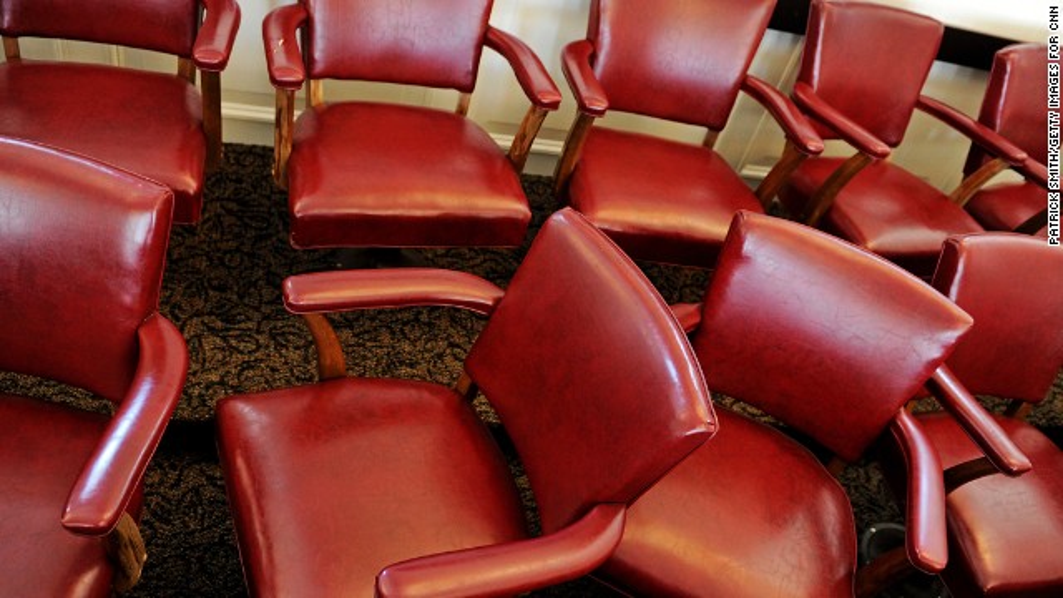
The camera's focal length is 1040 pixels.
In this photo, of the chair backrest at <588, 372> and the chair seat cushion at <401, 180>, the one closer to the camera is the chair backrest.
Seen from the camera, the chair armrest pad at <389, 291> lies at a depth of 167 centimeters.
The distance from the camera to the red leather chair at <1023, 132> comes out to 276 centimeters.
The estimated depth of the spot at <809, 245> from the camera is 174 centimeters.
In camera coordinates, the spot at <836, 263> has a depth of 174 centimeters.
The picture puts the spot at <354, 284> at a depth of 165 centimeters.
